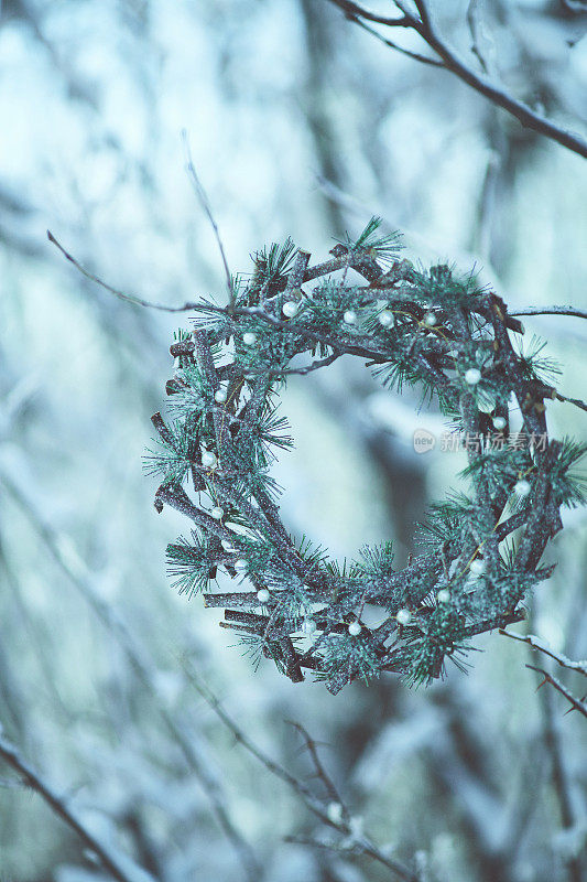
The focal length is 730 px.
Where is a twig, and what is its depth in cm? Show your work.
Pixel: (208, 215)
Edges: (182, 131), (232, 305)
Size in the image = √((232 − 182)² + (305 − 131)²) = 181 px
Actual size ≈ 11.7 cm
Depth = focal length × actual size ÷ size in the image = 730 × 11.7 ÷ 181 = 47.2 cm
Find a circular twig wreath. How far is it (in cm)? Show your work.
Pixel: (251, 427)
Edges: (291, 241), (410, 681)
Size in the image = √((410 − 291)² + (681 − 241)²) = 456 px
Actual size ≈ 31.8 cm
Depth = focal length × actual size ÷ size in the image = 730 × 31.8 ÷ 456 = 50.9 cm
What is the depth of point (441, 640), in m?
0.497
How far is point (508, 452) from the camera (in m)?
0.489
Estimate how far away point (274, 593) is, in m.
0.520
